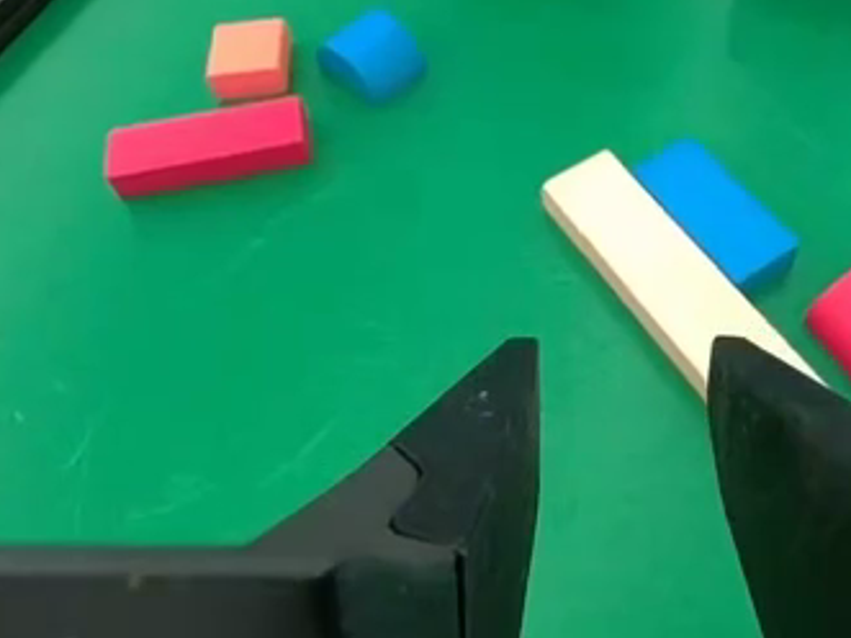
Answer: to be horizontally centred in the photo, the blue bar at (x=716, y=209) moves left.
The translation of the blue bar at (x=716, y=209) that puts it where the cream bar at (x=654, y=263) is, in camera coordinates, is 23 millimetres left, 19 millimetres down and 13 millimetres back.
